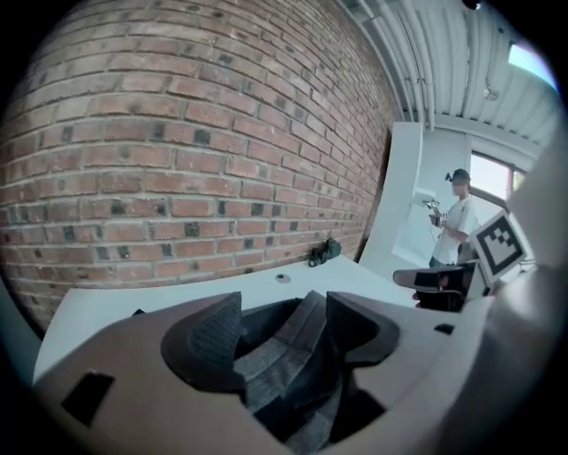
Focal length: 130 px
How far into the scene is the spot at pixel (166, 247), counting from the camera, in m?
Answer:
Close to 0.287 meters.
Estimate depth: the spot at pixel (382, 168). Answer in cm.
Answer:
Close to 101.8 centimeters.
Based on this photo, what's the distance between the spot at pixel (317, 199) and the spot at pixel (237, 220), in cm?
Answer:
I'd say 36.5 centimeters.
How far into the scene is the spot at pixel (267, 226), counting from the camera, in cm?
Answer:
47.0 centimeters from the camera.
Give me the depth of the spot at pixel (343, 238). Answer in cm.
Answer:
Somewhere near 90.8 centimeters.
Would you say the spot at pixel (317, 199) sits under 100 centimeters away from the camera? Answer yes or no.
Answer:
Yes
